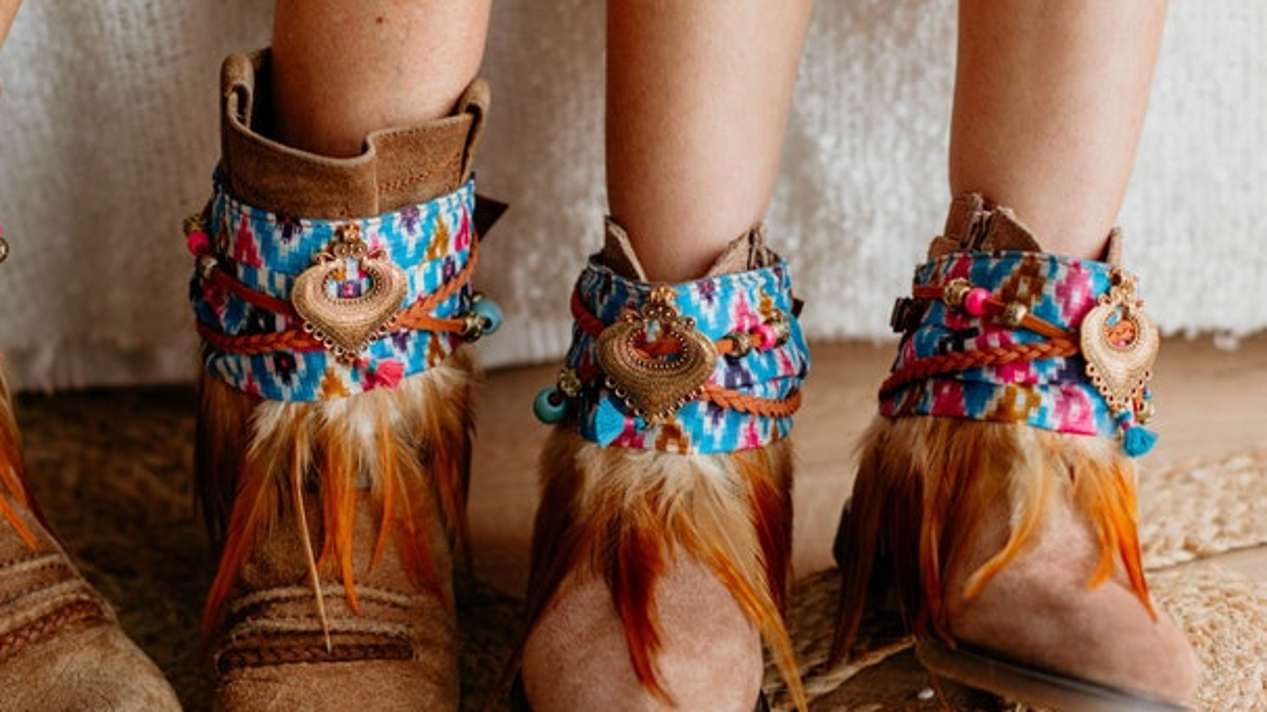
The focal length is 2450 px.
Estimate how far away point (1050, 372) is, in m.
0.863
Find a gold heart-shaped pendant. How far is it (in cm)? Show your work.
Pixel: (349, 295)
Endpoints: (339, 358), (360, 230)
Apparent size = √((360 − 339)² + (358 − 230)²) = 130 px
True size ≈ 4.5 cm
Depth = focal length × true size ÷ apparent size = 2450 × 4.5 ÷ 130 = 84.8 cm
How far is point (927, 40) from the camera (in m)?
1.036
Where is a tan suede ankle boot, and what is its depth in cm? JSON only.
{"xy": [332, 464], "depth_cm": 88.4}
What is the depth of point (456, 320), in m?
0.901
